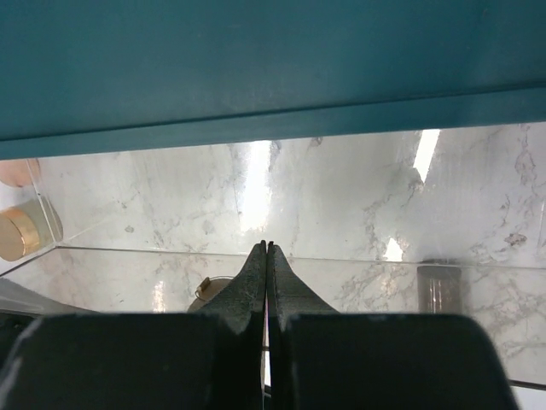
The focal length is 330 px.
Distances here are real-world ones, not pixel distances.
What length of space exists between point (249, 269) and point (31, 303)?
1.524 ft

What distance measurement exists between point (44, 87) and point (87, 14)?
3.3cm

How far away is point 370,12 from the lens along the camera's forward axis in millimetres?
84

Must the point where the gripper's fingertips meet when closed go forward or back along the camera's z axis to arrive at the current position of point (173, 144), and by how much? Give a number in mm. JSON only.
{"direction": "back", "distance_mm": 37}

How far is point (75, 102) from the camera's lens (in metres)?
0.120

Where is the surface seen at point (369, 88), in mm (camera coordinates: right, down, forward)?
(26, -31, 89)

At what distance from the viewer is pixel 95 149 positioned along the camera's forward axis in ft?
0.401

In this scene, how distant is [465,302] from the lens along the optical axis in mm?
263

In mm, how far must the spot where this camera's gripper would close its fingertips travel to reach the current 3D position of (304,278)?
161

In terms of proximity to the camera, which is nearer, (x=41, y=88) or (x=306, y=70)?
(x=306, y=70)

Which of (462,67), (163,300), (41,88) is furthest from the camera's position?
(163,300)

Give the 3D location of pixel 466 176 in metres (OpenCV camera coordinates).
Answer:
(0.137, -0.021, 0.233)

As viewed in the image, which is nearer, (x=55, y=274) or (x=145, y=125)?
(x=145, y=125)

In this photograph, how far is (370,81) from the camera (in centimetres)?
8.9

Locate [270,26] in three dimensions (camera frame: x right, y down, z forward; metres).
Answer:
(0.000, -0.050, 0.092)

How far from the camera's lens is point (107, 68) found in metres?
0.111

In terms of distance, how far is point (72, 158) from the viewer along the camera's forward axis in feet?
1.108

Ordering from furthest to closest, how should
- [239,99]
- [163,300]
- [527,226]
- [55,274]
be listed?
[55,274] → [163,300] → [527,226] → [239,99]

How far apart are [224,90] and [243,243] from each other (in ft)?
0.717

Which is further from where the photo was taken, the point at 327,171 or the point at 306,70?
the point at 327,171

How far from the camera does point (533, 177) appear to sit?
0.221m

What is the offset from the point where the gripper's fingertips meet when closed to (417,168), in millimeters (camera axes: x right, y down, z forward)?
(108, -48, 92)

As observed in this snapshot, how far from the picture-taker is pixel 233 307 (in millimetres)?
80

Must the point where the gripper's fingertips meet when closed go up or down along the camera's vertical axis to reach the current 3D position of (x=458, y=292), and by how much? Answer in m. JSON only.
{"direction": "down", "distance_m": 0.042}

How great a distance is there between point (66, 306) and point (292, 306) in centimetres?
44.4

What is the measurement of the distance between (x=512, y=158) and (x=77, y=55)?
253 mm

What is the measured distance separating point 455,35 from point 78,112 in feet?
0.402
